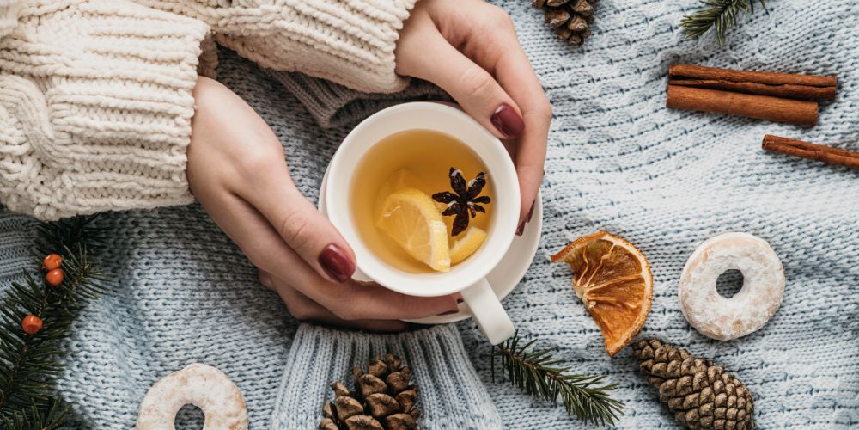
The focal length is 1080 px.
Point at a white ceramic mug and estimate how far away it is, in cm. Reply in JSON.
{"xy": [496, 232], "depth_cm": 50.5}
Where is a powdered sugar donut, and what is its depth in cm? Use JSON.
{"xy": [742, 302], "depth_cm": 54.9}
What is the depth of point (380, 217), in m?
0.524
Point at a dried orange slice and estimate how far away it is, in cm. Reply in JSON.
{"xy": [611, 285], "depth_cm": 55.2}
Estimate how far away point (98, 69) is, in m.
0.490
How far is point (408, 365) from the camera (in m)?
0.549
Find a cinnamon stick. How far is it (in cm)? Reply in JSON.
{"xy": [754, 82], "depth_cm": 55.5}
